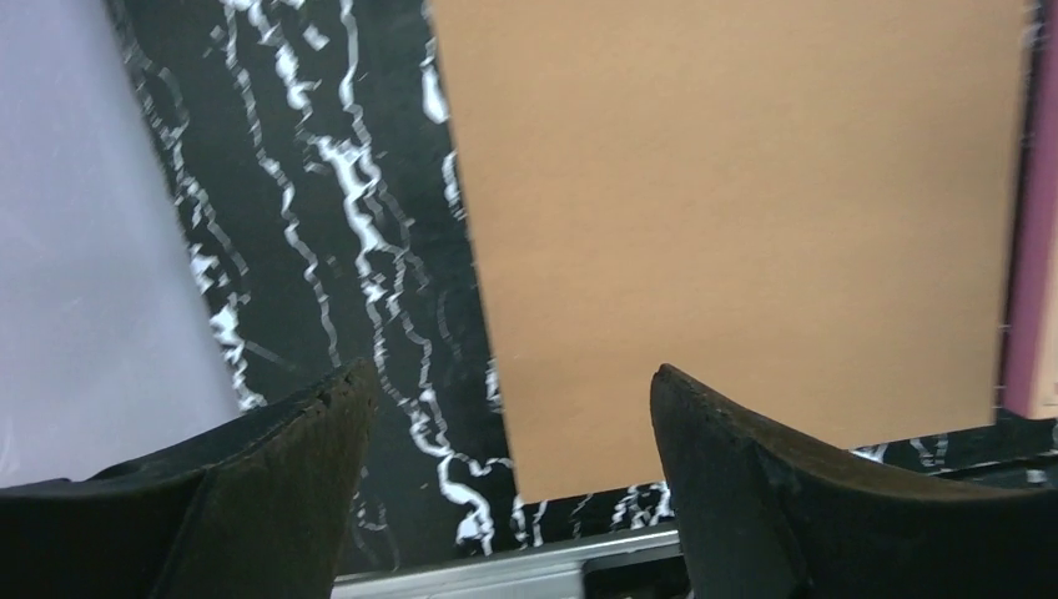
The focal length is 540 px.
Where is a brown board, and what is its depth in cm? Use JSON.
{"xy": [736, 159], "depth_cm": 28.7}
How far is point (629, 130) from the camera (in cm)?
28.1
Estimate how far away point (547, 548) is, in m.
0.355
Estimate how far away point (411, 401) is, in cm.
32.1
